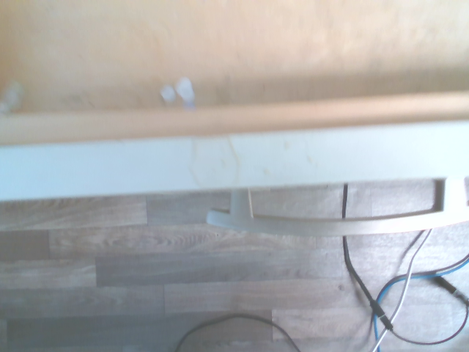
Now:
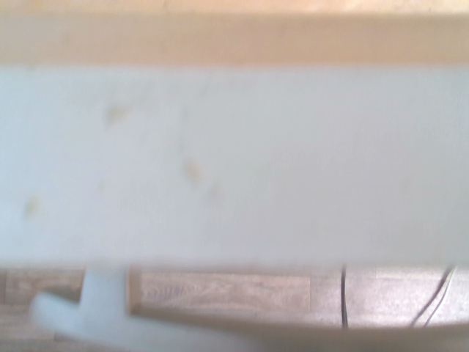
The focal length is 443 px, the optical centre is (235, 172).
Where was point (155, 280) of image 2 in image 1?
[180, 232]
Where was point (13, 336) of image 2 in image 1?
[60, 288]
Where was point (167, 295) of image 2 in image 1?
[191, 244]
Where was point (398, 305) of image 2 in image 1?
[391, 240]
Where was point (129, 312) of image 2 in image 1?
[249, 217]
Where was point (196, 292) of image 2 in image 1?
[216, 240]
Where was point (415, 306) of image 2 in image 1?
[407, 240]
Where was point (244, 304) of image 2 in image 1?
[259, 248]
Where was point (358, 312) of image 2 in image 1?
[357, 248]
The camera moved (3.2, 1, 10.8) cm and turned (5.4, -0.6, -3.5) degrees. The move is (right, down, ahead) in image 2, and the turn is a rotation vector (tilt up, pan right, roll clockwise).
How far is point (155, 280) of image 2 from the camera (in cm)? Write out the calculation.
Match in image 1: (180, 232)
Lens distortion: small
Without the rotation = (180, 232) rotated by (-5.4, 0.6, 3.5) degrees = (179, 272)
Parallax in x = 179 - 155 = 24 px
Pixels from centre = 179 - 235 = -56 px
Depth = (focal length * move right - pixels from centre * move ahead) / parallax = (443 * 3.2 - (-56) * 10.8) / 24 = (1417.6 - (-604.8)) / 24 = 2022.4 / 24 = 84.3 cm
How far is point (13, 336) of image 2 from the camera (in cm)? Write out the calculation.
Match in image 1: (60, 288)
Lens distortion: small
Without the rotation = (60, 288) rotated by (-5.4, 0.6, 3.5) degrees = (52, 322)
Parallax in x = 52 - 13 = 39 px
Pixels from centre = 52 - 235 = -183 px
Depth = (focal length * move right - pixels from centre * move ahead) / parallax = (443 * 3.2 - (-183) * 10.8) / 39 = (1417.6 - (-1976.4)) / 39 = 3394 / 39 = 87.0 cm
